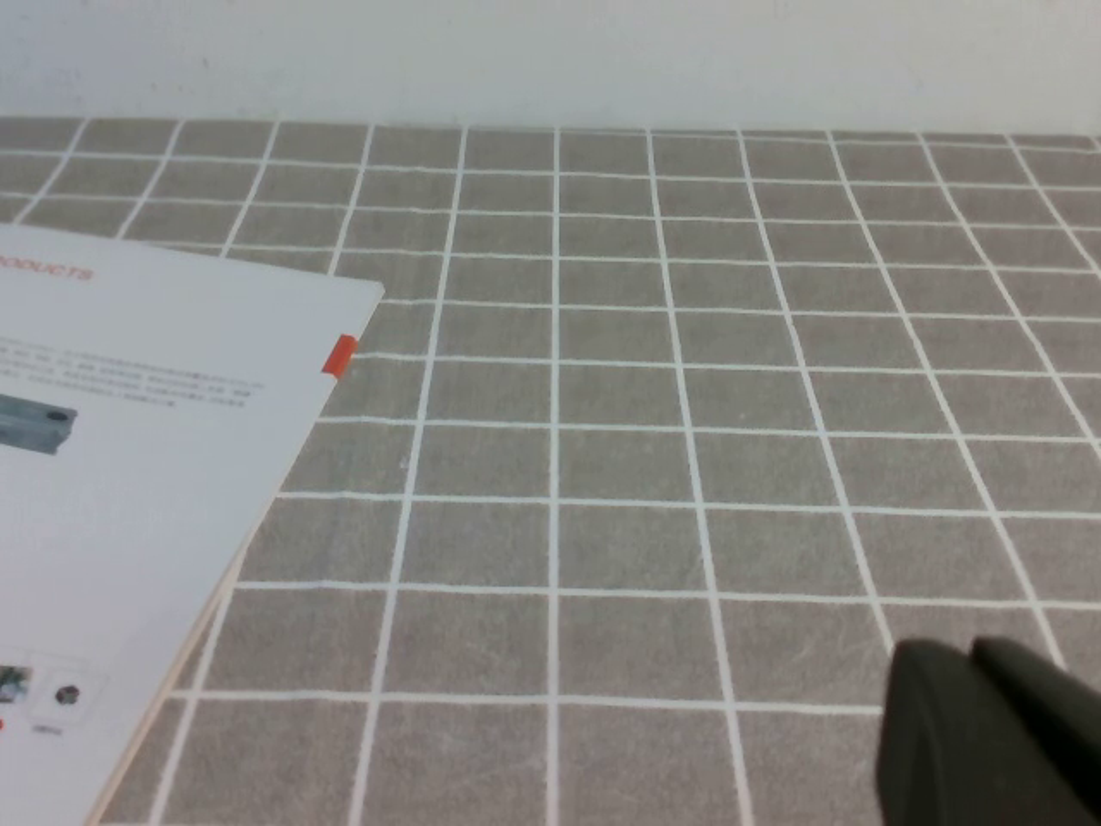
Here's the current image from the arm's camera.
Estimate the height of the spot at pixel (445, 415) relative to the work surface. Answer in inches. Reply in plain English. It's 0.0 inches up.
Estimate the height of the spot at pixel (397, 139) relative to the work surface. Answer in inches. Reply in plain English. Its height is 0.0 inches.
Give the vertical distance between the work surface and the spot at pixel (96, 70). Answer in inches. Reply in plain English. Its height is 1.0 inches.
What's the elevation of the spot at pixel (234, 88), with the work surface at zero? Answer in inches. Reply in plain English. Its height is 0.7 inches.
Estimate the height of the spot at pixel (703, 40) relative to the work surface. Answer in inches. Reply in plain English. Its height is 1.9 inches.
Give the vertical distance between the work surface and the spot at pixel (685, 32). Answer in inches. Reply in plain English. It's 2.1 inches up.
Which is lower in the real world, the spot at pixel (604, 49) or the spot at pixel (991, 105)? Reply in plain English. The spot at pixel (991, 105) is lower.
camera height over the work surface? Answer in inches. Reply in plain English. It's 9.3 inches up.
